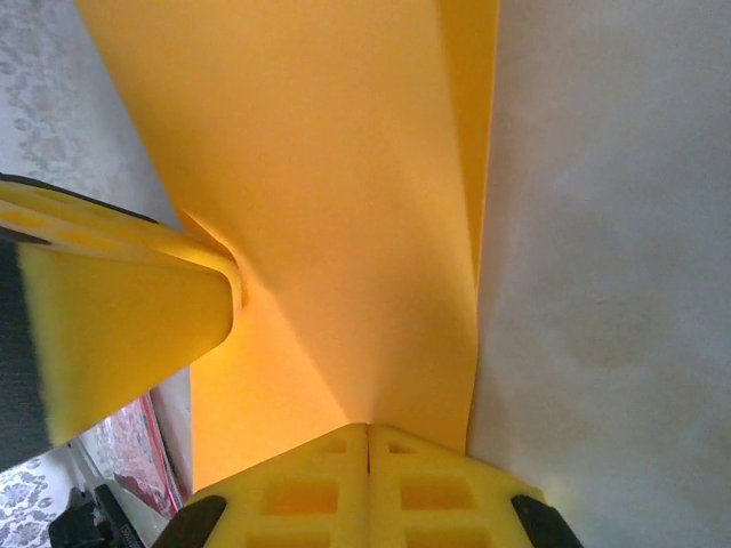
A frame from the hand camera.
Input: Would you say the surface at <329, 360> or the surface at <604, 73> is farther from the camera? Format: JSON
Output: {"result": "surface at <329, 360>"}
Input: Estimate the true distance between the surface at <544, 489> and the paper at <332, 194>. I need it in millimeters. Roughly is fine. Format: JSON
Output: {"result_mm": 59}
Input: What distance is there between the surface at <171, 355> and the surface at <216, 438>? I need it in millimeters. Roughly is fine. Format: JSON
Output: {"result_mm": 80}
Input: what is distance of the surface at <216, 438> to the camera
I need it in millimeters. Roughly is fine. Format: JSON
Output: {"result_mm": 155}
